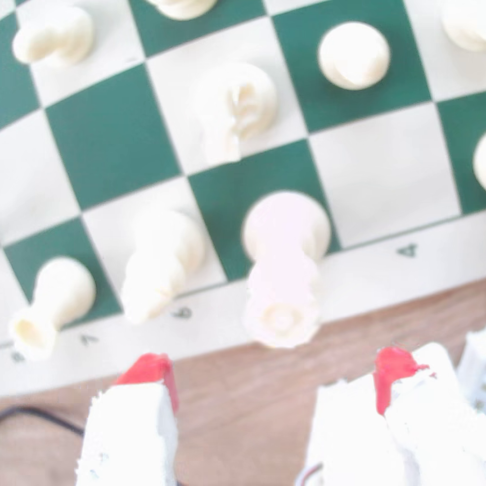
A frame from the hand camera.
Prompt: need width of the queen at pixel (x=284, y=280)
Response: approximately 1.7 cm

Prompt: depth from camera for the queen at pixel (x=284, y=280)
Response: approximately 12.7 cm

